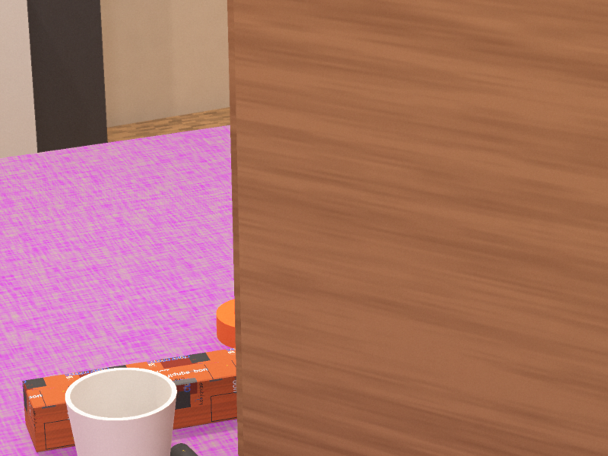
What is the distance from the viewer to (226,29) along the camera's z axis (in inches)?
179.64

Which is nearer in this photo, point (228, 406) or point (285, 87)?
point (285, 87)

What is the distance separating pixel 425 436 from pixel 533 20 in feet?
0.887

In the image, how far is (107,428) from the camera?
108.1cm

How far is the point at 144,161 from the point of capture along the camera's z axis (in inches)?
68.51

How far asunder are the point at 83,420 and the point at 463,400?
0.245m

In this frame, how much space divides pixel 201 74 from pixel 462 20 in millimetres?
3678

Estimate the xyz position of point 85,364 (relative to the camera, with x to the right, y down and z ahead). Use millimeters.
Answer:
(-168, 105, 1330)

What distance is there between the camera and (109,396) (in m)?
1.143

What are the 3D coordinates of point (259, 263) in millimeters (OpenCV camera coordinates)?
(-27, 21, 1051)

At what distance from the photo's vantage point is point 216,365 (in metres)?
1.248

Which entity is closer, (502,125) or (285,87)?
(502,125)

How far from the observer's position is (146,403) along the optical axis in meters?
1.144

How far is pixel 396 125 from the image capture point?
969 millimetres

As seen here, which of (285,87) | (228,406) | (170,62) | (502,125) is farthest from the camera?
(170,62)

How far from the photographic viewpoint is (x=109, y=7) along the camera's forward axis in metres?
4.388

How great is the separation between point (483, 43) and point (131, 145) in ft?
2.960

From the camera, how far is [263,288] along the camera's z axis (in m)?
1.056

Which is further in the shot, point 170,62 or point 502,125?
point 170,62

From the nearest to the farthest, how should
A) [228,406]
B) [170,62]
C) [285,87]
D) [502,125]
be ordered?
[502,125], [285,87], [228,406], [170,62]

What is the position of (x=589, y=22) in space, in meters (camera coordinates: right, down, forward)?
(0.147, -0.106, 0.890)

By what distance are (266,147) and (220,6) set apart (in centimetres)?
355.7

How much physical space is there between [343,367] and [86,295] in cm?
45.1
